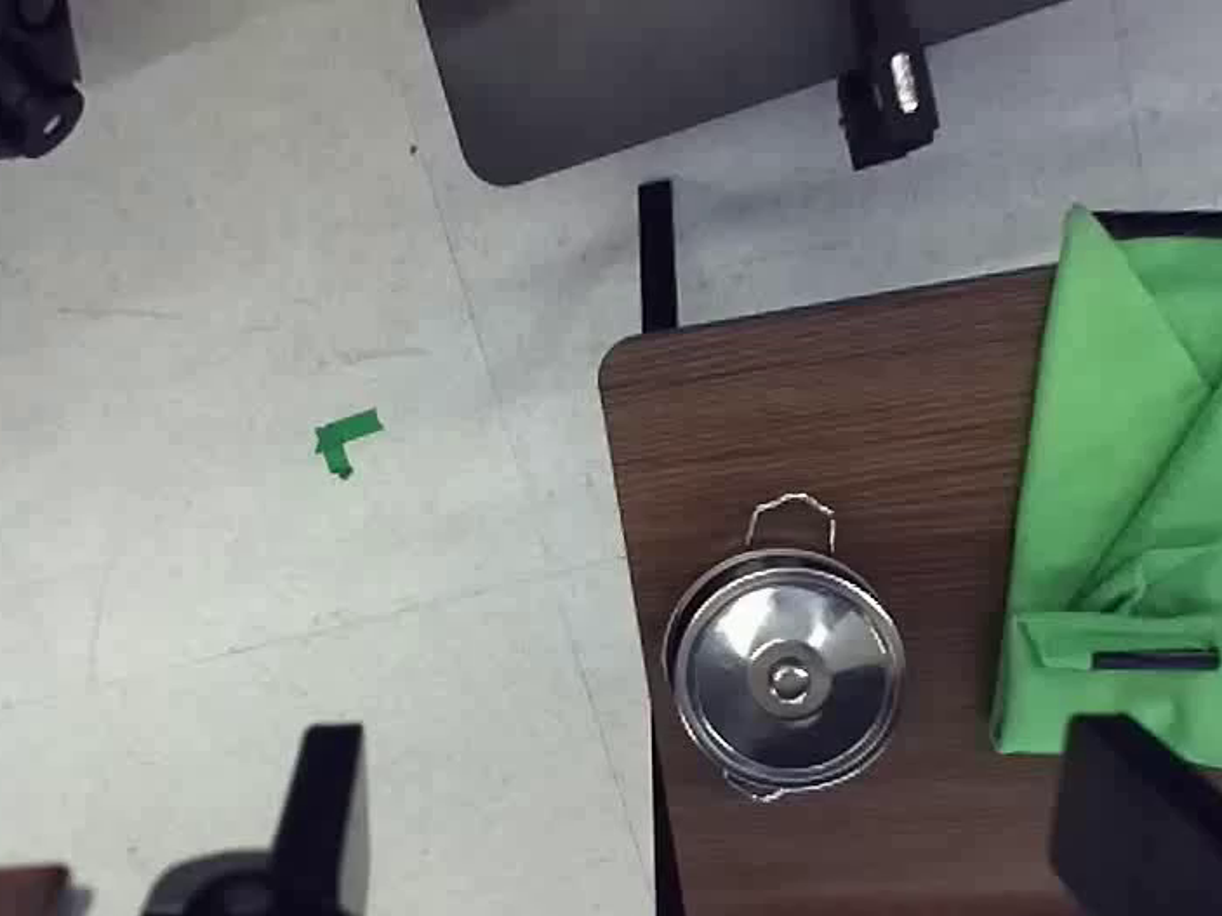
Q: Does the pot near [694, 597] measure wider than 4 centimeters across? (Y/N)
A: Y.
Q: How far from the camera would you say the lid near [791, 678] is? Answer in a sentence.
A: Measured from the camera, the lid near [791, 678] is 57.1 centimeters away.
